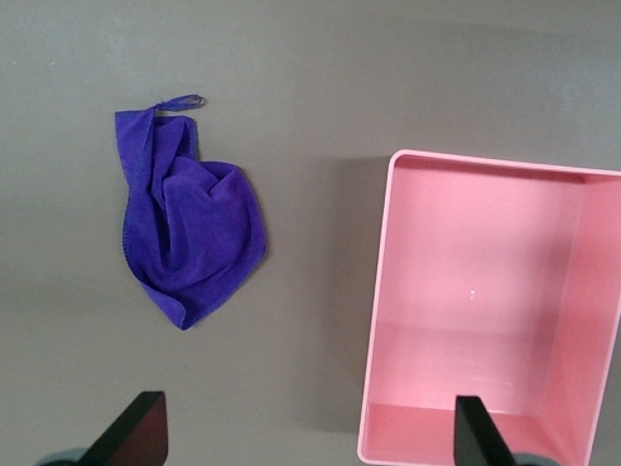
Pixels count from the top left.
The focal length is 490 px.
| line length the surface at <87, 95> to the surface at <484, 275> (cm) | 48 |
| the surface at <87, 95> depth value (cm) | 54 |
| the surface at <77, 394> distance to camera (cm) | 62 |
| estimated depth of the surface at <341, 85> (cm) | 52 |
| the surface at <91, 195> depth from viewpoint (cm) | 57 |
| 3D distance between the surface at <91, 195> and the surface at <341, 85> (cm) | 30 |
